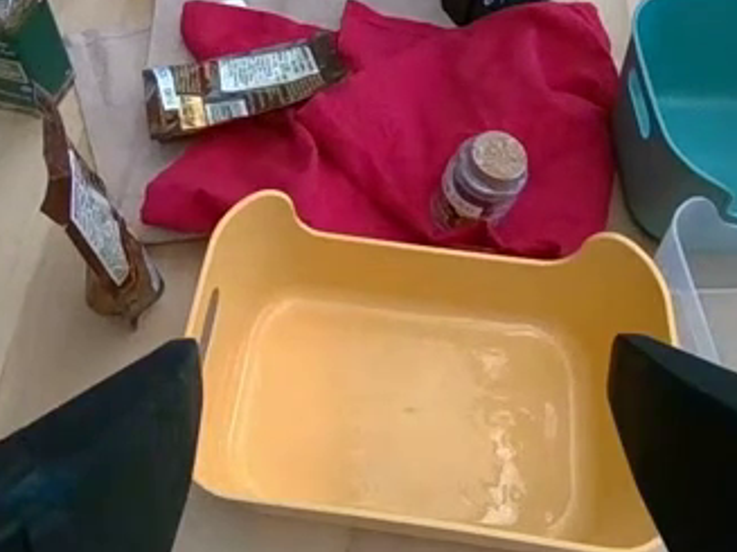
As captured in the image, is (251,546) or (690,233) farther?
(690,233)

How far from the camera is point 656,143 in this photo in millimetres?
394

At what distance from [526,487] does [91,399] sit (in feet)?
1.027

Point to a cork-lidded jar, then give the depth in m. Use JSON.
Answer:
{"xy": [478, 183], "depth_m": 0.388}

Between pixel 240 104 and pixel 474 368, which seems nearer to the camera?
pixel 474 368

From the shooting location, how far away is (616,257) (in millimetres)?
351

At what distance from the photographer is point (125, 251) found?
0.353 m

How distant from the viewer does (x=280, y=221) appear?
14.18 inches

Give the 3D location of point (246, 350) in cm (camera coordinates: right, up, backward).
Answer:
(-6.4, -3.9, -38.4)

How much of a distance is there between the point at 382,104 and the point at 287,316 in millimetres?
149

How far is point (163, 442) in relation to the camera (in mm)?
89

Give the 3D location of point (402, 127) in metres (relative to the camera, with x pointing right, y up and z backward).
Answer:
(0.020, 0.091, -0.450)

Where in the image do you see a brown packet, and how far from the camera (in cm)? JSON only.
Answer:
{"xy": [246, 86], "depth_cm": 44.3}

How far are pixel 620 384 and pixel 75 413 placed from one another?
2.86 inches

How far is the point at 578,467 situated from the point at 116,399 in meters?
0.324

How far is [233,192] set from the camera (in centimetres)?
39.1

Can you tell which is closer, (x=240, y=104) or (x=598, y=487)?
(x=598, y=487)

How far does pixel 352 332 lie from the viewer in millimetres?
398

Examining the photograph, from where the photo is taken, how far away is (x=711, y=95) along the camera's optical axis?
50.1 centimetres
